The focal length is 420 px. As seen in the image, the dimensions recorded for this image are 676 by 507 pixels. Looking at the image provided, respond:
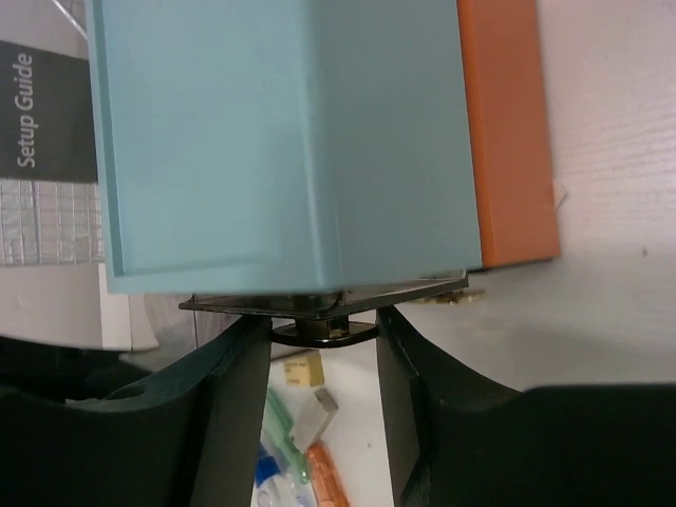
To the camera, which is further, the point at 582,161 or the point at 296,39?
the point at 582,161

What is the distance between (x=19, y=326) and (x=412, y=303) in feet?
2.738

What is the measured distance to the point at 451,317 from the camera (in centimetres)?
23.5

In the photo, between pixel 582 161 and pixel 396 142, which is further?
pixel 582 161

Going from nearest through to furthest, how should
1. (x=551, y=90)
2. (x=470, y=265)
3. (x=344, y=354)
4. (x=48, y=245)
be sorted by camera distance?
(x=470, y=265) < (x=551, y=90) < (x=344, y=354) < (x=48, y=245)

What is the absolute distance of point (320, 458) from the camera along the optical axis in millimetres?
314

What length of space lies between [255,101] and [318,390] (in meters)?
0.254

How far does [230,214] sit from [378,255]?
4.4 cm

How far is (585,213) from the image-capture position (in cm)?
18.3

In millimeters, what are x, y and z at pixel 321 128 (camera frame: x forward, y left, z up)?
(90, 4, 28)

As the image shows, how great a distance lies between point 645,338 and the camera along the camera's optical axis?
0.555 ft

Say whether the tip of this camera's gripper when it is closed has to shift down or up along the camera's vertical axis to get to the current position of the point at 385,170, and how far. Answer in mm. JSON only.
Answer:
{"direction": "up", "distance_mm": 40}

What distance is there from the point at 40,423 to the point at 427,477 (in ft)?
0.169

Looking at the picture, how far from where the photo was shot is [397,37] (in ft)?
0.366

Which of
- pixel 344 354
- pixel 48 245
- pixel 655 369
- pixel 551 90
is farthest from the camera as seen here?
pixel 48 245

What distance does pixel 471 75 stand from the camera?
13.8 centimetres

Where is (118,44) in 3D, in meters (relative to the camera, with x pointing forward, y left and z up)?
(0.181, 0.097, 0.093)

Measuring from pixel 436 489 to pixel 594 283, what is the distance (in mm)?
156

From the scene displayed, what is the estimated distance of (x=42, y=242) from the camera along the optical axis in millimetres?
366

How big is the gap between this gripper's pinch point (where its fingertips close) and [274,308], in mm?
30

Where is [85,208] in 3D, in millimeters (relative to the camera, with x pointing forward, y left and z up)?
(391, 241, 45)

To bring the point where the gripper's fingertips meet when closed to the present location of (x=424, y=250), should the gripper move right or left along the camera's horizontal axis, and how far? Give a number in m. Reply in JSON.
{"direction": "right", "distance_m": 0.028}

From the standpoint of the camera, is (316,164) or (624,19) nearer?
(316,164)

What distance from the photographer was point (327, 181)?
0.090m

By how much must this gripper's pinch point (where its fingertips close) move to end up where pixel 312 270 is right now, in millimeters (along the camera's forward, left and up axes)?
(-60, 1, 16)

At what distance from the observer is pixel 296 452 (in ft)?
1.085

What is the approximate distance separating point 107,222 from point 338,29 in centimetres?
15.5
